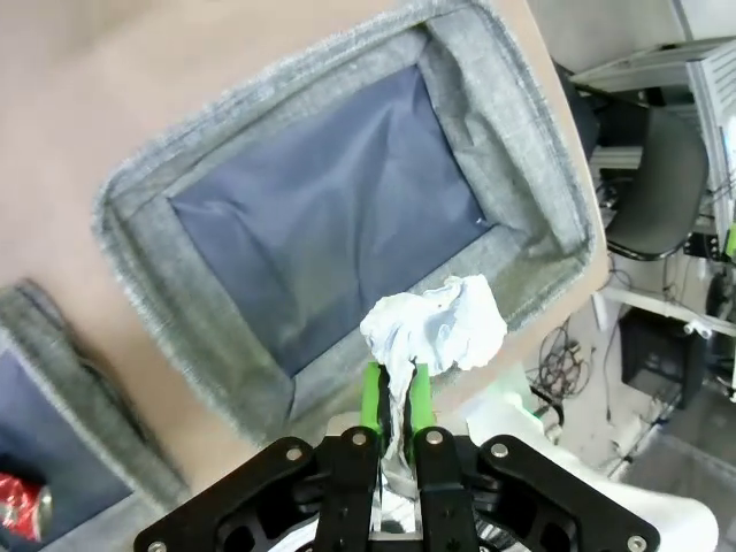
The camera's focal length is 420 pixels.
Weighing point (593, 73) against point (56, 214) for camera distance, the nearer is point (56, 214).
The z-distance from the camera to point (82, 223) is 23.4 cm.
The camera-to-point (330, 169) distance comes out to 29.2 cm.
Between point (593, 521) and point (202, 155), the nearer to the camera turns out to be point (593, 521).
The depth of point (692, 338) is 154.8 cm.
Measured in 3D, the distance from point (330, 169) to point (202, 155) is 9.3 cm.
